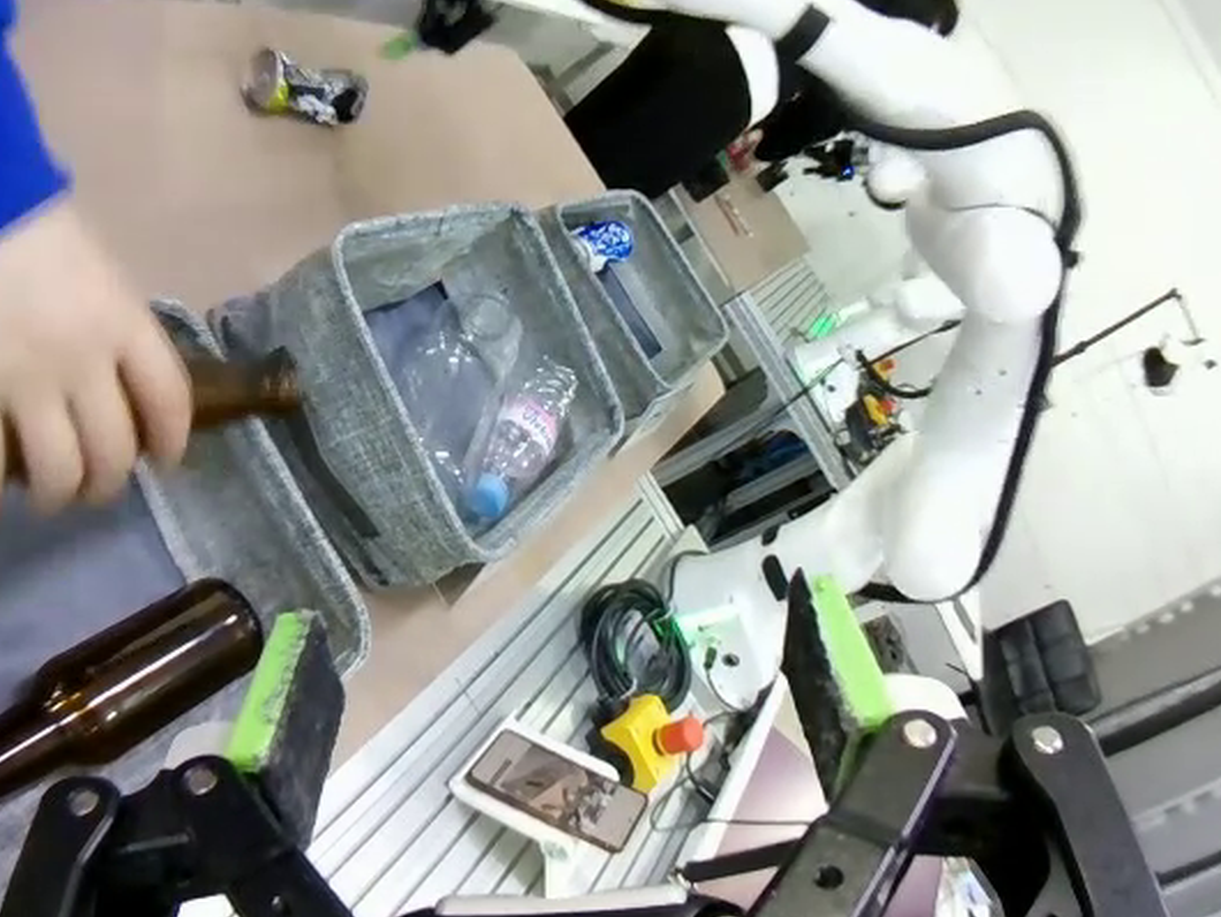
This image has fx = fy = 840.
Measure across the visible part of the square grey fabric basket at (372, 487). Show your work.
Physical size ≈ 22.6 cm
Edges: (348, 226), (522, 538)
Apparent size = √((522 - 348)² + (538 - 226)²) = 357 px
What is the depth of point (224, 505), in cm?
44.4
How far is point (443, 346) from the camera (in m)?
0.669
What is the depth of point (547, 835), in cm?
63.2
